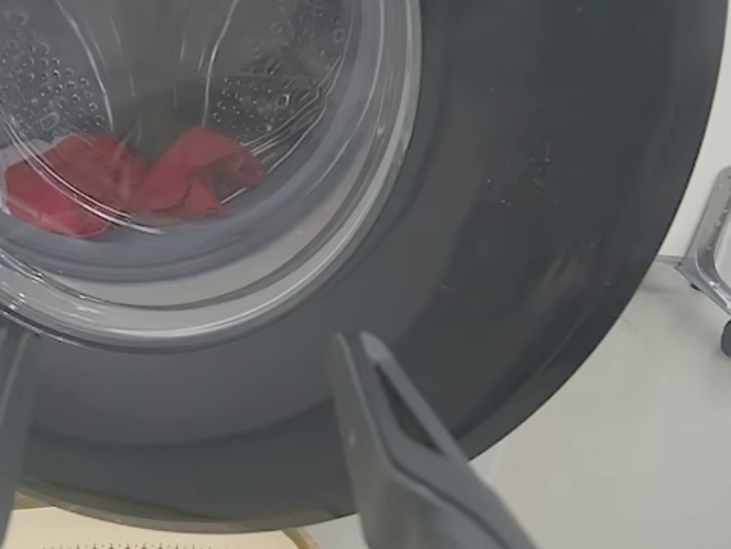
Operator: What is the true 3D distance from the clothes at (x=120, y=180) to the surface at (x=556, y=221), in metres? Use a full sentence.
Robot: Going straight from the clothes at (x=120, y=180) to the surface at (x=556, y=221) covers 0.296 m.
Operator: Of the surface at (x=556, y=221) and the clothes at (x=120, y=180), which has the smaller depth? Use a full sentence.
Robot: Measured from the camera, the closer of the surface at (x=556, y=221) and the clothes at (x=120, y=180) is the surface at (x=556, y=221).
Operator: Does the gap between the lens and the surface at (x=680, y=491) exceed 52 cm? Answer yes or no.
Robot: Yes.
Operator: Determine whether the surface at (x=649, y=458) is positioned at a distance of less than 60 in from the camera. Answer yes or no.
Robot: Yes.
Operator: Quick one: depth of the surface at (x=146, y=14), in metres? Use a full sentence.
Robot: From where the picture was taken, the surface at (x=146, y=14) is about 0.436 m away.
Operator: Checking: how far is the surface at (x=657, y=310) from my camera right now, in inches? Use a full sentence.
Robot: The range from the camera to the surface at (x=657, y=310) is 50.3 in.
